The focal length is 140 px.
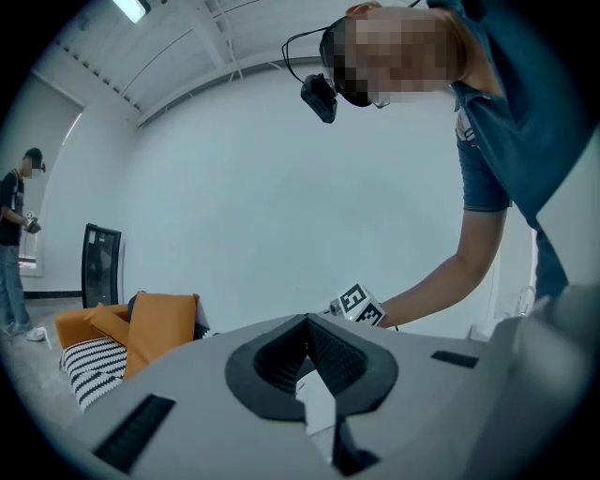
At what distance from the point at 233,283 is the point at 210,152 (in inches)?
32.60

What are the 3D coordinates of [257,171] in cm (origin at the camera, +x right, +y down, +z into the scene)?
(-21.9, -36.1, 65.4)

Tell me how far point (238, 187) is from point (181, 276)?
0.589m

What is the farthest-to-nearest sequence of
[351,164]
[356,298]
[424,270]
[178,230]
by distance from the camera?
[178,230] → [351,164] → [424,270] → [356,298]

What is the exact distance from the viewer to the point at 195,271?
636mm

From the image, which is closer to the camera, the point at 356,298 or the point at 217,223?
the point at 356,298

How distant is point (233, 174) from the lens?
2.216 feet

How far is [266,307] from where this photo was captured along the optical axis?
55.9 centimetres

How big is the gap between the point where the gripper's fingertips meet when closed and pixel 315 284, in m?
0.451

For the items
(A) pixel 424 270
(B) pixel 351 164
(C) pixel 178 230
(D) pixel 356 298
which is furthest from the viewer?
(C) pixel 178 230

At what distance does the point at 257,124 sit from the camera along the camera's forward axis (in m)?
0.698

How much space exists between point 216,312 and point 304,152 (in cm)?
89.4

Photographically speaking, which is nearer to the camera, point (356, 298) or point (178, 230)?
point (356, 298)

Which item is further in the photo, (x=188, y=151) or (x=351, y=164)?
(x=188, y=151)

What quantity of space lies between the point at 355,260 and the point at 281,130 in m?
0.773

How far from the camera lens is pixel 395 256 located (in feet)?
1.664

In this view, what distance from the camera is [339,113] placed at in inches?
24.47

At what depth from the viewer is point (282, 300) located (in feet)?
1.816

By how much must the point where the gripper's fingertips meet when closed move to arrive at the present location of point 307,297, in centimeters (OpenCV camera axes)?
(2.0, 16.7, 43.1)

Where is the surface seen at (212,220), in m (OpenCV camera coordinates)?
(-0.458, -0.112, 0.661)

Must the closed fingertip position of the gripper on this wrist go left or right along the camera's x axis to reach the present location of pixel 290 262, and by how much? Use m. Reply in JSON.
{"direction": "left", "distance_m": 0.052}

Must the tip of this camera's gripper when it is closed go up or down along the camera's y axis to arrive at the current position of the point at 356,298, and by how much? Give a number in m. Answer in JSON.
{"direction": "down", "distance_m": 0.064}

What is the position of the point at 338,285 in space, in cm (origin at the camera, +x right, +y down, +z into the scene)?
(14.8, 16.8, 52.9)

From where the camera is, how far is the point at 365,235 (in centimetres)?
53.8

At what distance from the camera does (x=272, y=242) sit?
59.8cm

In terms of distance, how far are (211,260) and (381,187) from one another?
2.834 ft

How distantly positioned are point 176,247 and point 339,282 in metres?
0.903
